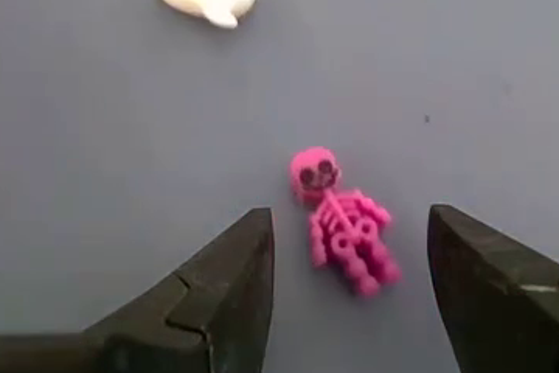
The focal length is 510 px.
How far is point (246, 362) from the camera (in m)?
0.078
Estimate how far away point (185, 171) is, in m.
0.127
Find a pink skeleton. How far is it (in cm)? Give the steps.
Pixel: (350, 221)
Edges: (327, 150), (366, 295)
Size in the image = √((366 - 327)² + (295 - 150)²) = 150 px
Real size ≈ 3.4 cm
Distance = focal length · real size / size in the image = 510 · 3.4 / 150 = 11.6 cm
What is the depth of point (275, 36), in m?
0.141
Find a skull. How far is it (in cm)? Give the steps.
Pixel: (314, 173)
Edges: (315, 148), (315, 201)
Size in the image = 201 - 148 = 53 px
Real size ≈ 1.2 cm
Distance = focal length · real size / size in the image = 510 · 1.2 / 53 = 11.5 cm
